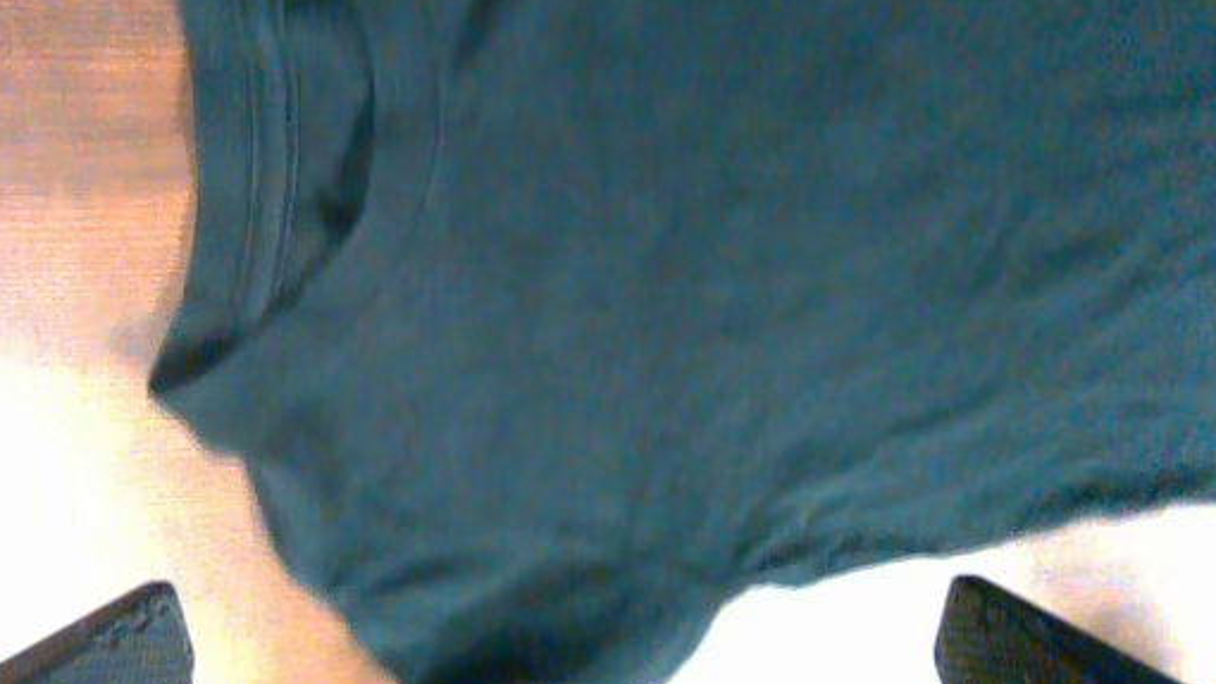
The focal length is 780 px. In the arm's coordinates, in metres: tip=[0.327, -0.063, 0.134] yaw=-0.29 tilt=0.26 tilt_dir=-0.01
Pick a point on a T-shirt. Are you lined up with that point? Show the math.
T-shirt: at (761, 253)
Spot straight below the gripper: (444, 278)
Gap right in the picture ~ 0.103 m
Gap up in the picture ~ 0.001 m
Picture right, in the arm's axes = (cos(yaw), sin(yaw)) = (cos(-0.29), sin(-0.29)) = (0.958, -0.286)
Picture up, in the arm's axes = (-sin(yaw), cos(yaw)) = (0.286, 0.958)
Move = gap right * picture right + gap up * picture up = 0.103 * (0.958, -0.286) + 0.001 * (0.286, 0.958) = (0.099, -0.028) m
New position = tip + move = (0.327, -0.063) + (0.099, -0.028) = (0.426, -0.091) m
Length of the move = sqrt(0.099**2 + (-0.028)**2) = 0.103 m
Lined up (within 0.02 m)? 0.103 >= 0.02, so no
